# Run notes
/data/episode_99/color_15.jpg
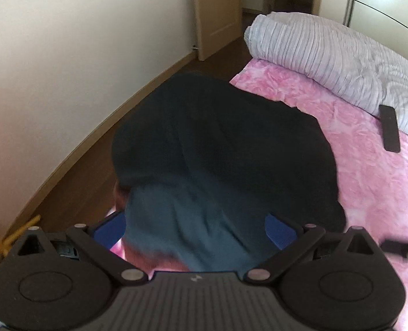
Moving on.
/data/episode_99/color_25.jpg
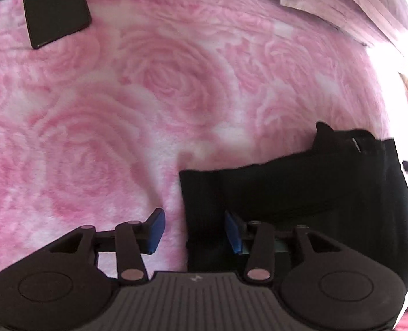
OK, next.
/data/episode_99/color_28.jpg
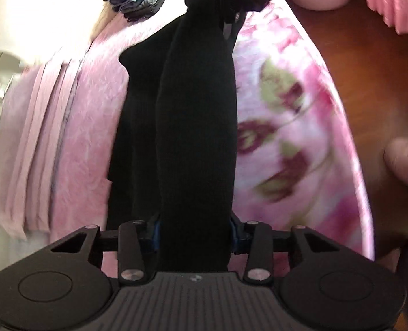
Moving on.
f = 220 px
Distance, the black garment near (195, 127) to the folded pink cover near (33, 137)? They're about 78.8 centimeters apart.
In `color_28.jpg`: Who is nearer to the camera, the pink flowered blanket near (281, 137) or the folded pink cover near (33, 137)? It looks like the pink flowered blanket is nearer.
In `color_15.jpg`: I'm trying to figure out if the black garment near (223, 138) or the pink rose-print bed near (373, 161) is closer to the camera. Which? The black garment, by the look of it.
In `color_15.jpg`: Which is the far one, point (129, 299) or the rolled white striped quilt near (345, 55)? The rolled white striped quilt near (345, 55).
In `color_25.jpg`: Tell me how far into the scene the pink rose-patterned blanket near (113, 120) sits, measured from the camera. Maybe 16.2 centimeters.
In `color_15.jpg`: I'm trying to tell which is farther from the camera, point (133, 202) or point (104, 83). Point (104, 83) is deeper.
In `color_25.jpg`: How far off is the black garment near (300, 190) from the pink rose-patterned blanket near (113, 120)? Estimated: 17.5 centimeters.
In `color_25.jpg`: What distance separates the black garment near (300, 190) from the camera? It's 18.1 centimeters away.
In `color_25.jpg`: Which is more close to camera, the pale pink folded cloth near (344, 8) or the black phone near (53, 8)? The closer one is the black phone.
